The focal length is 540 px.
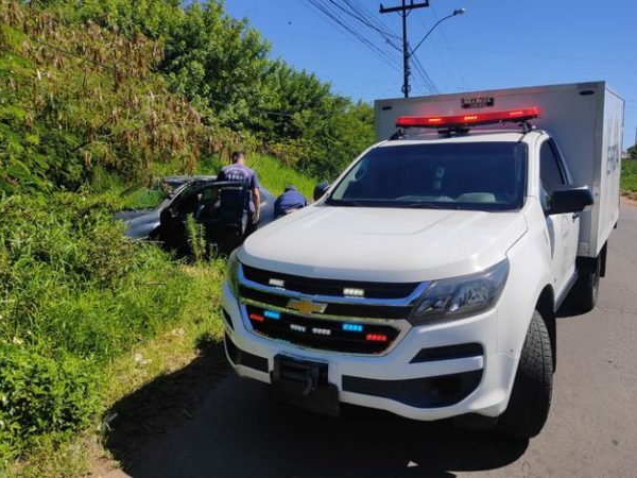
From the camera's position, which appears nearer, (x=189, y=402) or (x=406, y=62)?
(x=189, y=402)

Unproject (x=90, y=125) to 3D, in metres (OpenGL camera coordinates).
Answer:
(-2.75, 1.37, -6.54)

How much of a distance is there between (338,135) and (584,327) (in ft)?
65.4

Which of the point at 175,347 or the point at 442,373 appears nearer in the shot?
the point at 442,373

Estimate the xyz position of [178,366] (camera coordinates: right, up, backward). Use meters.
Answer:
(-1.11, -1.02, -4.29)

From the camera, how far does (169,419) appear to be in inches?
140

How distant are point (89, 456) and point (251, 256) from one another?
4.76ft

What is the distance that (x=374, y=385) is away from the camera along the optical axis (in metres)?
2.62

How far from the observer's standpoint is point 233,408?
373 cm

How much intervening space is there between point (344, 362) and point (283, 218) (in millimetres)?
1444

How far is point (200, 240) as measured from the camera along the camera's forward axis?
6.86m

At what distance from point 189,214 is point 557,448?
17.4 feet

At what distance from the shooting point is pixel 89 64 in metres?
6.71

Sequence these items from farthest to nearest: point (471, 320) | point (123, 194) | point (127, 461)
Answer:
point (123, 194) > point (127, 461) > point (471, 320)

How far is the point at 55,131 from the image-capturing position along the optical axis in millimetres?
6371

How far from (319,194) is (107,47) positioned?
424 centimetres

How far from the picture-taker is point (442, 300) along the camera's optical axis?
253cm

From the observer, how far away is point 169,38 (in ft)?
54.4

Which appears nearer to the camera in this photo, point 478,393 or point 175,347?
point 478,393

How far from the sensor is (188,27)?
17007 millimetres

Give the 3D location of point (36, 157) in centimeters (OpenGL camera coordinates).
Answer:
(-292, 84, -561)

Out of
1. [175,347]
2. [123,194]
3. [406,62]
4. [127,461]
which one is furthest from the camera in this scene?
[406,62]

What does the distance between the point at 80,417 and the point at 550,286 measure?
3016 mm
